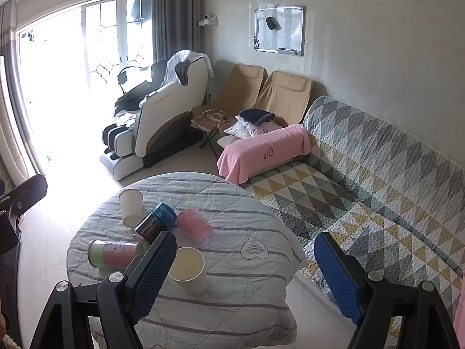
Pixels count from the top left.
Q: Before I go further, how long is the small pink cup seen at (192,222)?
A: 0.089 m
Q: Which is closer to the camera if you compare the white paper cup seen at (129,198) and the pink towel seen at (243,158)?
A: the white paper cup
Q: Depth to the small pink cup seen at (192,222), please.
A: 0.454 m
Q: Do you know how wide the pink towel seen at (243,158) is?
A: 0.198 m
